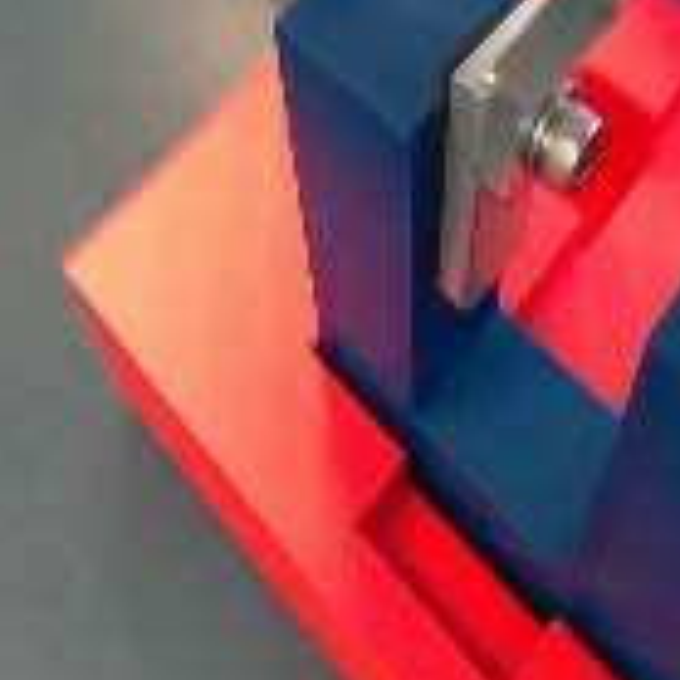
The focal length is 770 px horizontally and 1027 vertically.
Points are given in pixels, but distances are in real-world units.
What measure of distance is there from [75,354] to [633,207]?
17.7 cm

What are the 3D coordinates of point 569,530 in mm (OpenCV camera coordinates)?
(49, 30, 160)

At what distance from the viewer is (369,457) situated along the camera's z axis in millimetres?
171

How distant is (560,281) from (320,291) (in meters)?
0.065

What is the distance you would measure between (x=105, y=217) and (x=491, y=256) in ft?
0.591

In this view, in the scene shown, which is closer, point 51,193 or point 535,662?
point 535,662

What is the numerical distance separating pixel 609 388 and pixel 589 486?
0.026 metres

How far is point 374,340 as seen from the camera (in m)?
0.166

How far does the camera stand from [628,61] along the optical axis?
0.700 feet

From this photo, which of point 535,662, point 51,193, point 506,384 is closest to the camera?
point 535,662

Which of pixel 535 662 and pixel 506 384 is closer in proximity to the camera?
pixel 535 662

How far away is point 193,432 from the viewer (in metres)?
0.178

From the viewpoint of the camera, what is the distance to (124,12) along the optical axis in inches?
12.72

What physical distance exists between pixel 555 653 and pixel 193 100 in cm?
21.4

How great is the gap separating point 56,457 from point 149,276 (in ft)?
0.232

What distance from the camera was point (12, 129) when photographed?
30.1cm

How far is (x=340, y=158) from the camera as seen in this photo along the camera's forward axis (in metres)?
0.136

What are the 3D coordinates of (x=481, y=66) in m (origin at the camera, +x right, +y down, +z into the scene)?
(0.021, -0.031, 0.115)

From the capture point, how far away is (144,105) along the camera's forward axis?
0.299m

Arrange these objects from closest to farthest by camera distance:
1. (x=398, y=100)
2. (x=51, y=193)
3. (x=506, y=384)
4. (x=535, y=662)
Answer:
(x=398, y=100), (x=535, y=662), (x=506, y=384), (x=51, y=193)

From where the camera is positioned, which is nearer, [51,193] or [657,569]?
[657,569]

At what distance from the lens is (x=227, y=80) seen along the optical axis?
0.301 m

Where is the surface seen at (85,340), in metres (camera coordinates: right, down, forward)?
(-0.085, 0.000, 0.257)
